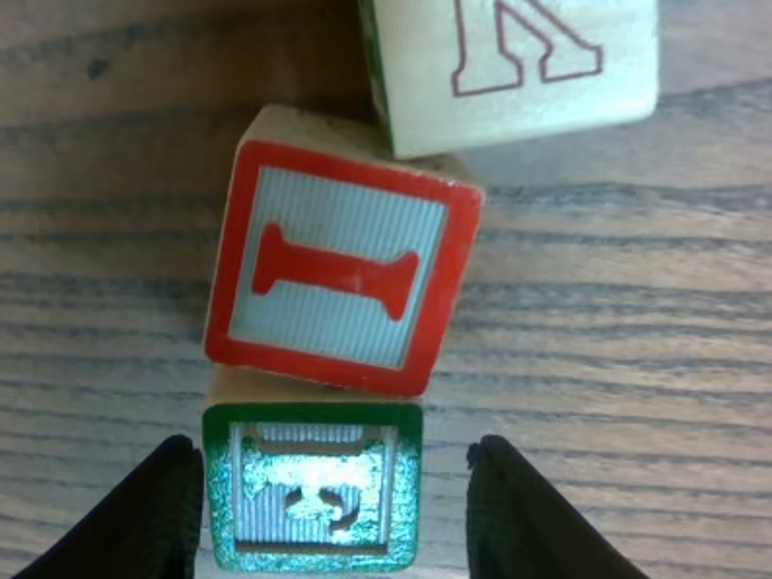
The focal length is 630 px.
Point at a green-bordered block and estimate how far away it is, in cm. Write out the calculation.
Pixel: (314, 463)
Endpoints: (209, 487), (419, 487)
Apparent size = 419 - 209 = 210 px
Real size ≈ 2.8 cm
Distance from the camera = focal length * real size / apparent size = 630 * 2.8 / 210 = 8.4 cm
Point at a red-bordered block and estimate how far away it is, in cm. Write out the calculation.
Pixel: (349, 234)
Endpoints: (223, 229), (462, 277)
Apparent size = sqrt((462 - 223)^2 + (277 - 229)^2) = 244 px
Real size ≈ 2.9 cm
Distance from the camera = focal length * real size / apparent size = 630 * 2.9 / 244 = 7.5 cm
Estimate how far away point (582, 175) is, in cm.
10.3
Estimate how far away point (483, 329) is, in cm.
11.3
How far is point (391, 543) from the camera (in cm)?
8.6
